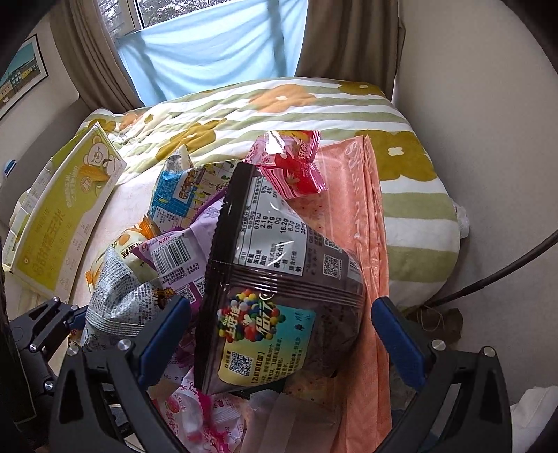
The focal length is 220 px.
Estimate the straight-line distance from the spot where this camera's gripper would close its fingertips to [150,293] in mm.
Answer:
92

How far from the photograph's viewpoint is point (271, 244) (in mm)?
90

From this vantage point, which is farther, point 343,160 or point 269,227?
point 343,160

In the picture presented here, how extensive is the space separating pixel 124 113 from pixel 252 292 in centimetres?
155.2

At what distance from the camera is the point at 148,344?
0.207 ft

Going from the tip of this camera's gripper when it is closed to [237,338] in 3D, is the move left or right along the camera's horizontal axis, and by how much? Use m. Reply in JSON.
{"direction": "left", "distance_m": 0.018}

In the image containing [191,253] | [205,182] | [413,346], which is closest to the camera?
[413,346]

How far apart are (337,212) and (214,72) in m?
1.394

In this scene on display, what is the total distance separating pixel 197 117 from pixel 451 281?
3.760 feet

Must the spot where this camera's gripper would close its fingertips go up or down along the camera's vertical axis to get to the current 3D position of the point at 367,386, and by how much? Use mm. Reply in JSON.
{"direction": "down", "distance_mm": 52}

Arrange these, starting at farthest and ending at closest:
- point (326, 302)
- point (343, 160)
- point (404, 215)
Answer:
point (404, 215)
point (343, 160)
point (326, 302)

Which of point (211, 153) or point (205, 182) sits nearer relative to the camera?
point (205, 182)

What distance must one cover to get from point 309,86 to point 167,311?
3.333ft

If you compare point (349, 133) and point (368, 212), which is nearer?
point (368, 212)

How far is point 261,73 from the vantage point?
1065 mm

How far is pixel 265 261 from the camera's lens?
0.088m

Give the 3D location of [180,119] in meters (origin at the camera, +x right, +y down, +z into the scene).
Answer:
(-0.450, -0.541, 0.809)

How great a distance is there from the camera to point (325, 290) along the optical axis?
93 mm

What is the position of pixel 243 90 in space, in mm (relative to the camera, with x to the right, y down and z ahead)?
(-162, -688, 828)

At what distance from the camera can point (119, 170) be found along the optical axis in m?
0.310

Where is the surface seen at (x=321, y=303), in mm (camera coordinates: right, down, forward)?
(19, 30, 92)

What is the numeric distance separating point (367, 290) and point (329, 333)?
49mm

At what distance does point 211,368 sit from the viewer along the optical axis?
3.09 inches

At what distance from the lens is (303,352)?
0.086 metres

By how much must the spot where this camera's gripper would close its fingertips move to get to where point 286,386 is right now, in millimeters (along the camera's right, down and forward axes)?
(6, 80, 9)

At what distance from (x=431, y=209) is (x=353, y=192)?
315mm

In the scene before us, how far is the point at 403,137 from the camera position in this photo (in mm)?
524
